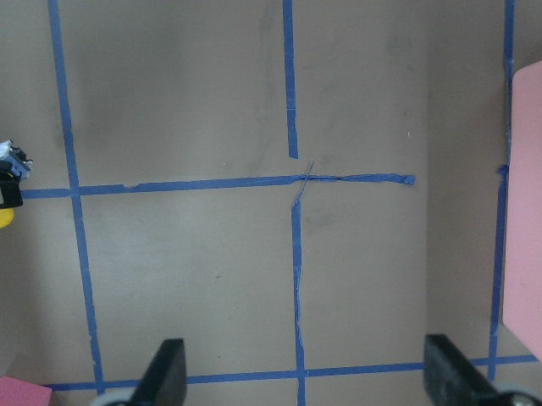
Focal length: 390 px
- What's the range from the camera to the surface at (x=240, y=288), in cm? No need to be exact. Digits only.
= 46
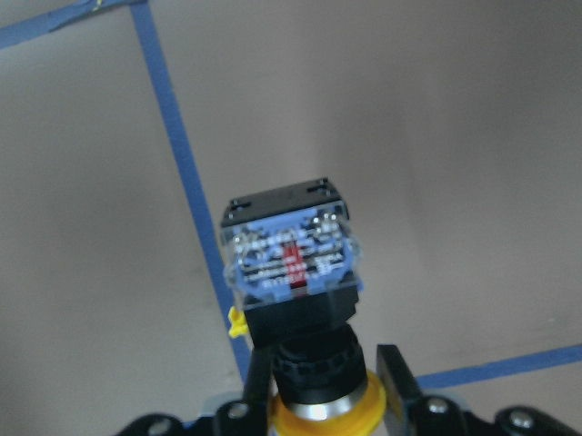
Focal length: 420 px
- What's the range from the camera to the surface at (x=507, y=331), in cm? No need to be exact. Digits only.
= 21
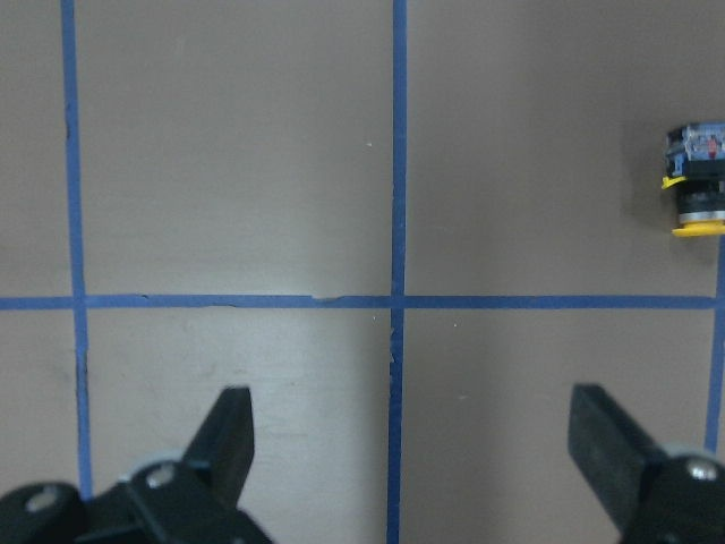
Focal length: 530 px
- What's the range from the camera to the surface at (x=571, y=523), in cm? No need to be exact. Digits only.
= 41
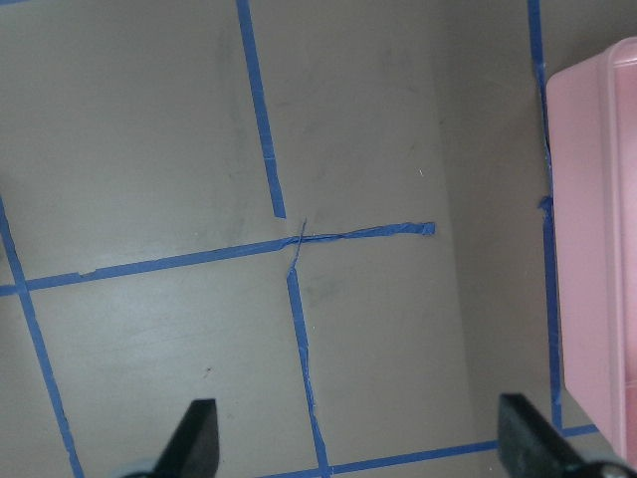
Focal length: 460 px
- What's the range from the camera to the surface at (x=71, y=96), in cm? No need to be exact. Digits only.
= 38
